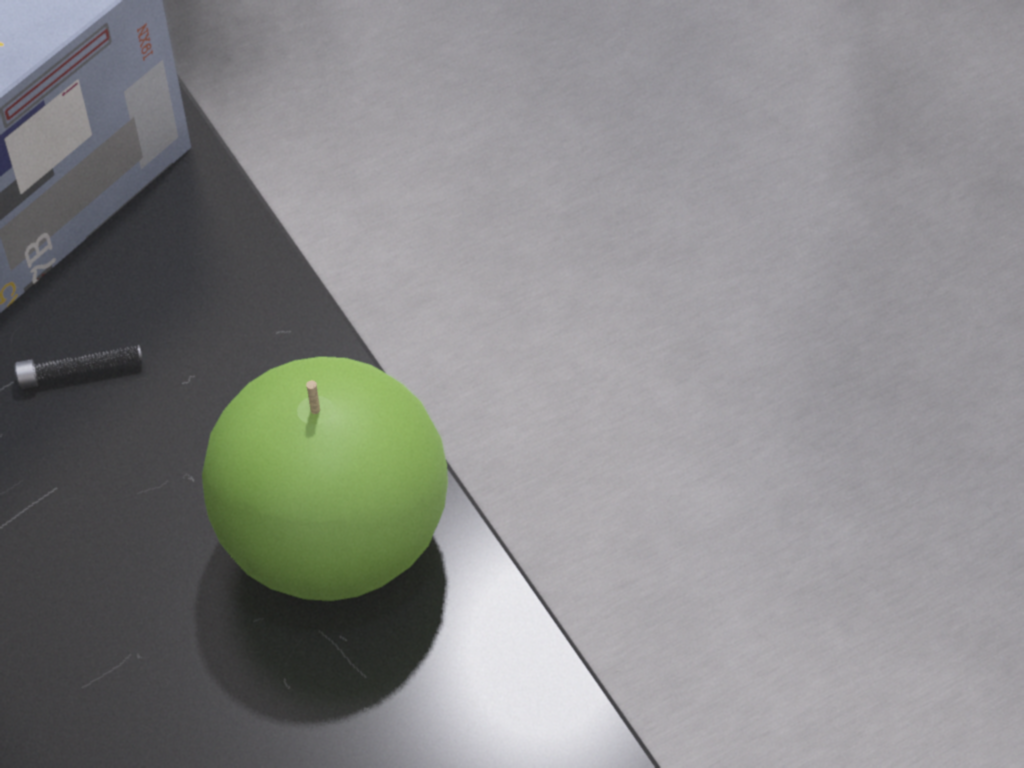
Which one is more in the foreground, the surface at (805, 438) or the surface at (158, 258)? The surface at (158, 258)
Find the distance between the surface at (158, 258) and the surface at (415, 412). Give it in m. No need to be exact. 0.13 meters
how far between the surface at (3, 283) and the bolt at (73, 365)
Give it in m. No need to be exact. 0.04 meters
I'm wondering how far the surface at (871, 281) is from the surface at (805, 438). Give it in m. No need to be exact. 0.17 meters
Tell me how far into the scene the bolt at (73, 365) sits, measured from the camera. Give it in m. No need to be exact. 0.61 meters
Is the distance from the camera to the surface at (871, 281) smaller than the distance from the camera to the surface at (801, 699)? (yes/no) No
